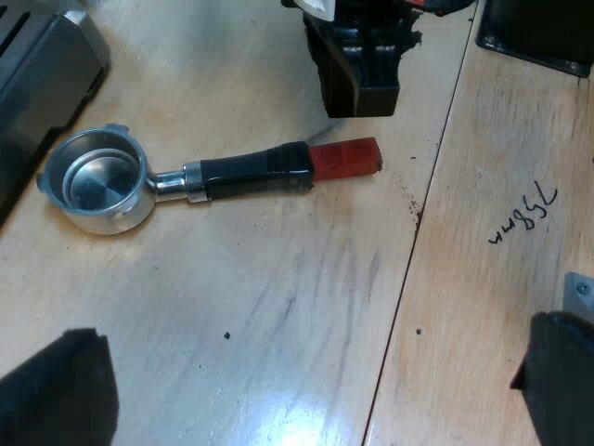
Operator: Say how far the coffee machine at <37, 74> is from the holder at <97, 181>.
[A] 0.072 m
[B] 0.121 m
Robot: [A]
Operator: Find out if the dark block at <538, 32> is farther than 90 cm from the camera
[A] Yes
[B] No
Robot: [B]
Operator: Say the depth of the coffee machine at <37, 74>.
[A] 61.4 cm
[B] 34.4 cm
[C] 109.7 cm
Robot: [B]
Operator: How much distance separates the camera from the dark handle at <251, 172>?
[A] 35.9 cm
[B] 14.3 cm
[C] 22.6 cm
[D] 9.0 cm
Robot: [A]
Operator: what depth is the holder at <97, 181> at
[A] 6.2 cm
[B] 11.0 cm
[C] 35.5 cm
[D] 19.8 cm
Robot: [C]
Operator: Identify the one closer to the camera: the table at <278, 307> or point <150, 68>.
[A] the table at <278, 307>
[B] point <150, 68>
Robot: [A]
